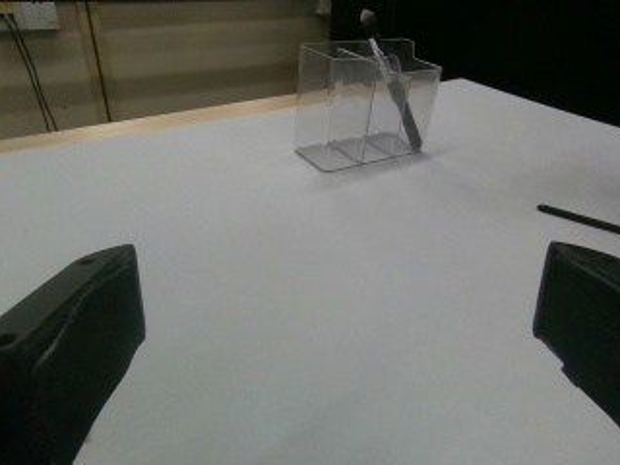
How far does the surface at x=283, y=138 lie from the point of view of this shot? (Unit: cm) Return JSON.
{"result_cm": 44.8}

Looking at this photo, what's the depth of the surface at x=241, y=343? (Unit: cm) Return JSON.
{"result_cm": 21.9}

Looking at this photo, what's the depth of the surface at x=310, y=351? (Unit: cm) Return JSON.
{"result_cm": 21.9}

Is the surface at x=72, y=241 in front of the surface at x=169, y=188, as seen from the camera? Return JSON.
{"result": true}

